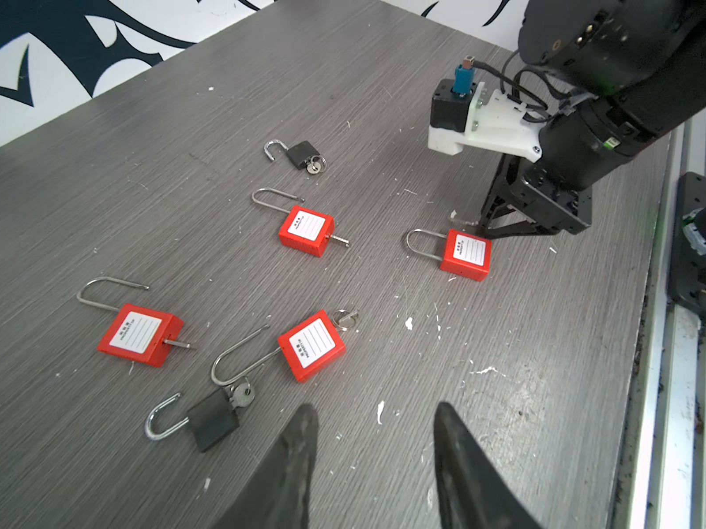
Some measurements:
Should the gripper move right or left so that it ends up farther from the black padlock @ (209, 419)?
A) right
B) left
A)

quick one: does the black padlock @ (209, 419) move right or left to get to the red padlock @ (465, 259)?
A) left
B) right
B)

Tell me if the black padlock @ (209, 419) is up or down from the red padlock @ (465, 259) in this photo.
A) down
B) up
A)

